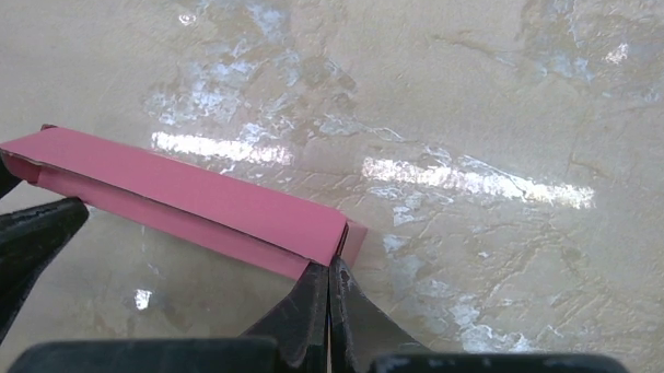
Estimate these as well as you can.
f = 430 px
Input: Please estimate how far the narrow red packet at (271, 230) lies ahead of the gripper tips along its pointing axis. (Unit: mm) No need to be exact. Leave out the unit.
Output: 7
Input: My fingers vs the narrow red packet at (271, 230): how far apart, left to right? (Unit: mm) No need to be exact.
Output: left 19
